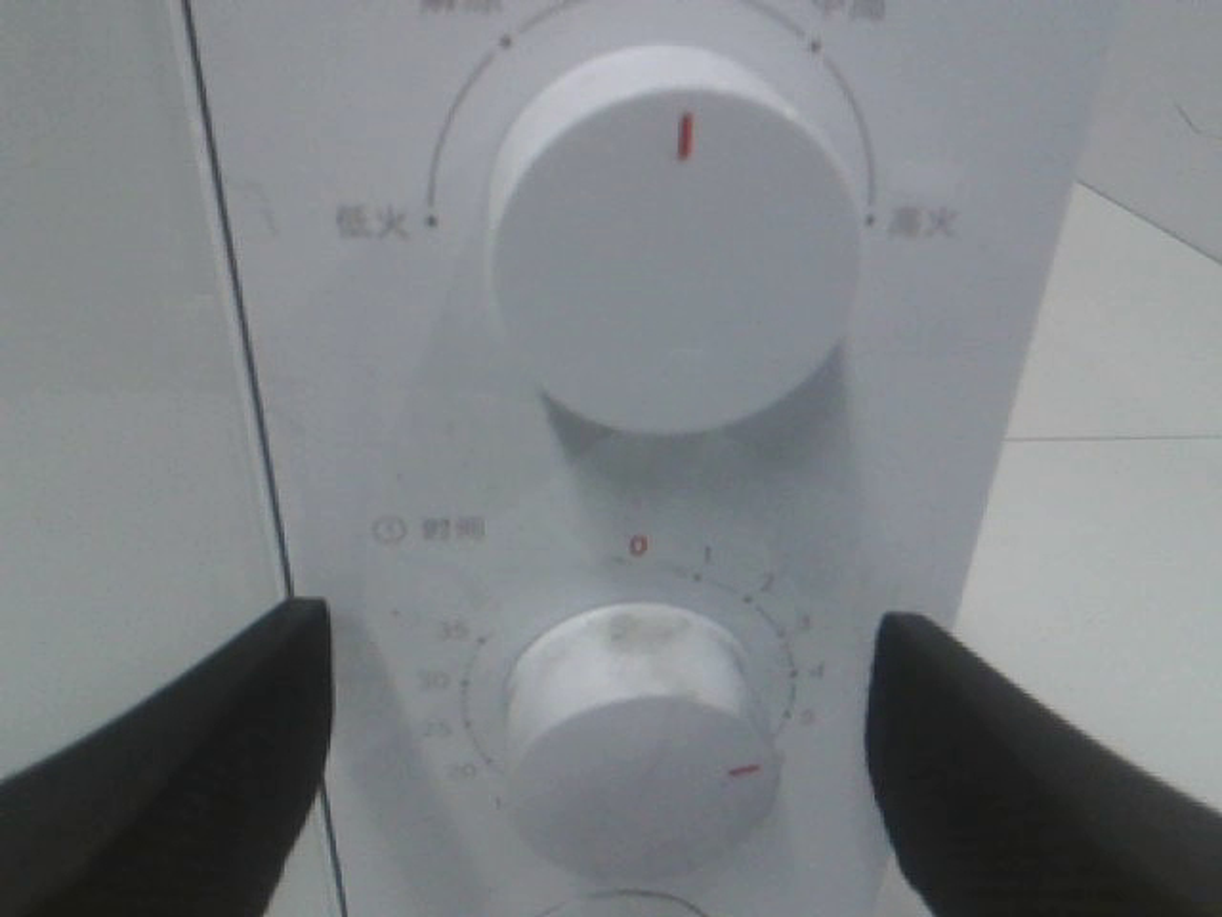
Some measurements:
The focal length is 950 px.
<question>What is the position of the timer knob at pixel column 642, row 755 in cm, measured from the camera along the axes x right, y up, z backward?</question>
<answer>[0.4, -4.3, -12.5]</answer>
<question>Hey, could you tell me where the dial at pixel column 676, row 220 sits relative to the gripper camera? Give me x, y, z in cm, with the axes defined as x right, y up, z backward.</question>
<answer>[0.6, 1.9, -9.0]</answer>
